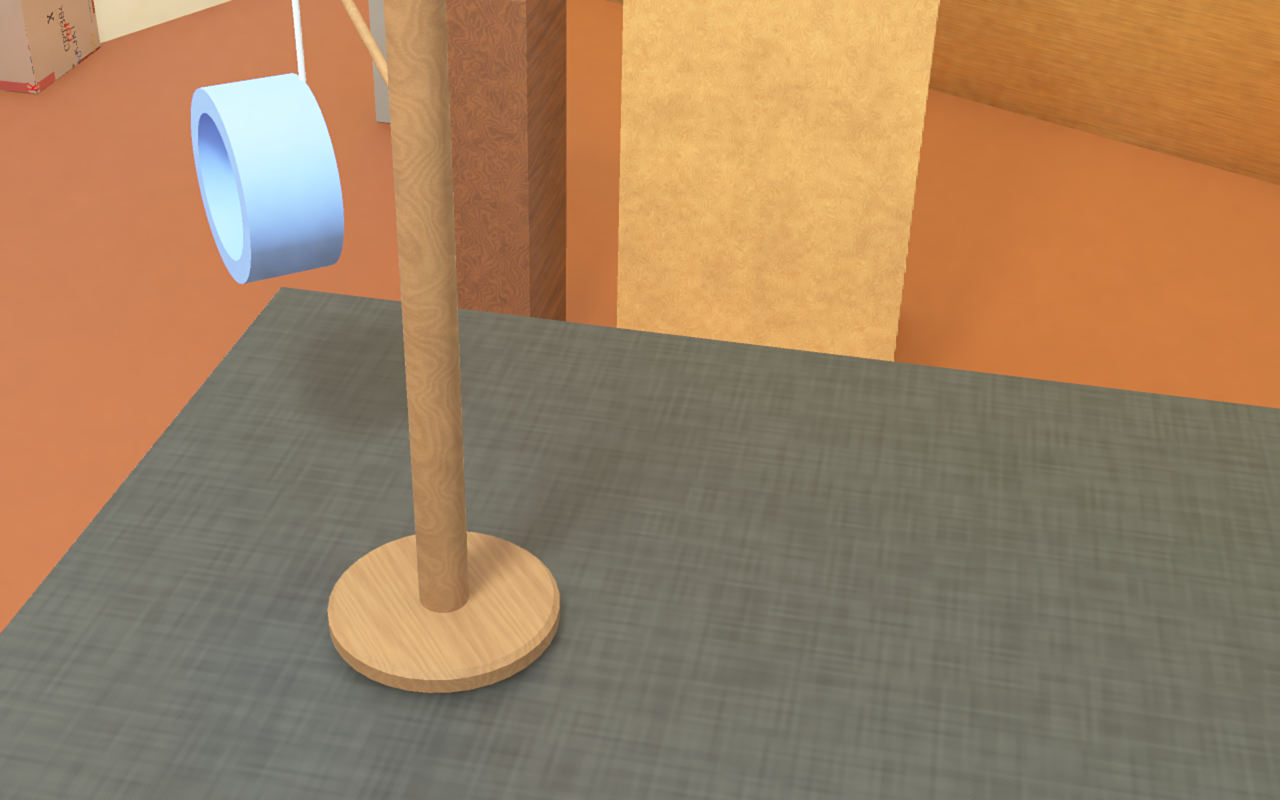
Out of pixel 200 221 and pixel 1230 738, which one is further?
pixel 200 221

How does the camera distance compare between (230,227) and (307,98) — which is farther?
(230,227)

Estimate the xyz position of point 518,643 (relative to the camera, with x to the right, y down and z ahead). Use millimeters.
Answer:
(-59, 118, 790)

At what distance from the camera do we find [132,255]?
2.574 m

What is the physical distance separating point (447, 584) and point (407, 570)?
0.044 metres

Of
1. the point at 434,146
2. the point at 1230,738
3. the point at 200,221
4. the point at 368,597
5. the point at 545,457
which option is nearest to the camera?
the point at 434,146

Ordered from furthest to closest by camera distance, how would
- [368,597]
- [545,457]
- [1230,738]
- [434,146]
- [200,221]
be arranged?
[200,221], [545,457], [368,597], [1230,738], [434,146]

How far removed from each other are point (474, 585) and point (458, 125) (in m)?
1.169

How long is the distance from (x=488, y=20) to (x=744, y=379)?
0.939 metres

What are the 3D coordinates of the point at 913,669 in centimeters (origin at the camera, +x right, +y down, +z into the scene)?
(13.4, 13.2, 80.3)

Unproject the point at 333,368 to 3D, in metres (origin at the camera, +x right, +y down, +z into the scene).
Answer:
(-0.192, -0.020, 1.026)

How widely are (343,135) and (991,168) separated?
1.176 m

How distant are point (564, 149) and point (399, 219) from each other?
1.429 metres

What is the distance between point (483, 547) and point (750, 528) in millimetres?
149

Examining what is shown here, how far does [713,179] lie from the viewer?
6.281 ft

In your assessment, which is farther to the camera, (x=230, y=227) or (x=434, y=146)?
(x=230, y=227)

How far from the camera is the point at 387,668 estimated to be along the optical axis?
0.775 m

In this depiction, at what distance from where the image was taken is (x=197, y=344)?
235.0 cm

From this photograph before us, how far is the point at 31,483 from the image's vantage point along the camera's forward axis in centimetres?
205.5

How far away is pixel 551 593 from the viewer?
82.3 cm

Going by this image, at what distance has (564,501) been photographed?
913mm

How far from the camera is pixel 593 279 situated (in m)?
2.546

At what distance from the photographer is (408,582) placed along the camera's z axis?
0.827 meters
